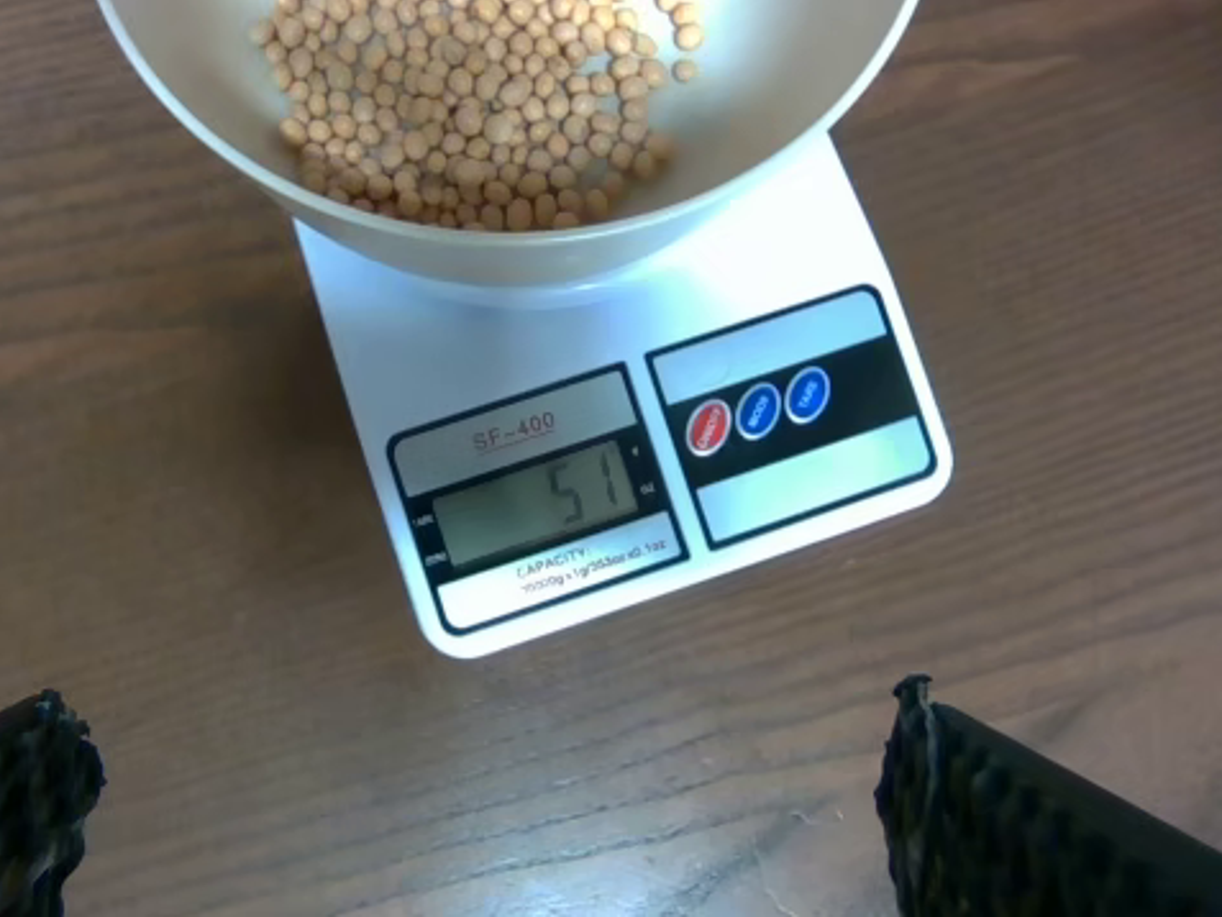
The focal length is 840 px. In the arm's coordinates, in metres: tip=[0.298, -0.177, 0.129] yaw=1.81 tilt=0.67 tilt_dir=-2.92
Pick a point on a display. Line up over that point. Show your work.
Display: at (562, 495)
Going straight down, the gripper lands at: (478, 684)
Gap right in the picture ~ 0.022 m
Gap up in the picture ~ 0.050 m
Picture right, in the arm's axes = (cos(yaw), sin(yaw)) = (cos(1.81), sin(1.81)) = (-0.237, 0.972)
Picture up, in the arm's axes = (-sin(yaw), cos(yaw)) = (-0.972, -0.237)
Move = gap right * picture right + gap up * picture up = 0.022 * (-0.237, 0.972) + 0.050 * (-0.972, -0.237) = (-0.054, 0.010) m
Target = tip + move = (0.298, -0.177) + (-0.054, 0.010) = (0.244, -0.167) m
Length of the move = sqrt((-0.054)**2 + 0.010**2) = 0.055 m
Lined up before the move (within 0.02 m)? 0.055 >= 0.02, so no
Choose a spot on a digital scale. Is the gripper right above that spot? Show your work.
Digital scale: at (634, 429)
Going straight down, the gripper lands at: (478, 684)
Gap right in the picture ~ 0.041 m
Gap up in the picture ~ 0.068 m
Picture right, in the arm's axes = (cos(yaw), sin(yaw)) = (cos(1.81), sin(1.81)) = (-0.237, 0.972)
Picture up, in the arm's axes = (-sin(yaw), cos(yaw)) = (-0.972, -0.237)
Move = gap right * picture right + gap up * picture up = 0.041 * (-0.237, 0.972) + 0.068 * (-0.972, -0.237) = (-0.076, 0.024) m
Target = tip + move = (0.298, -0.177) + (-0.076, 0.024) = (0.222, -0.153) m
Length of the move = sqrt((-0.076)**2 + 0.024**2) = 0.080 m
Lined up (within 0.02 m)? 0.080 >= 0.02, so no
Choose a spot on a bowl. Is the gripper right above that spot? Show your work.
Bowl: at (795, 55)
Going straight down, the gripper lands at: (478, 684)
Gap right in the picture ~ 0.073 m
Gap up in the picture ~ 0.149 m
Picture right, in the arm's axes = (cos(yaw), sin(yaw)) = (cos(1.81), sin(1.81)) = (-0.237, 0.972)
Picture up, in the arm's axes = (-sin(yaw), cos(yaw)) = (-0.972, -0.237)
Move = gap right * picture right + gap up * picture up = 0.073 * (-0.237, 0.972) + 0.149 * (-0.972, -0.237) = (-0.162, 0.036) m
Target = tip + move = (0.298, -0.177) + (-0.162, 0.036) = (0.136, -0.141) m
Length of the move = sqrt((-0.162)**2 + 0.036**2) = 0.166 m
Lined up (within 0.02 m)? 0.166 >= 0.02, so no
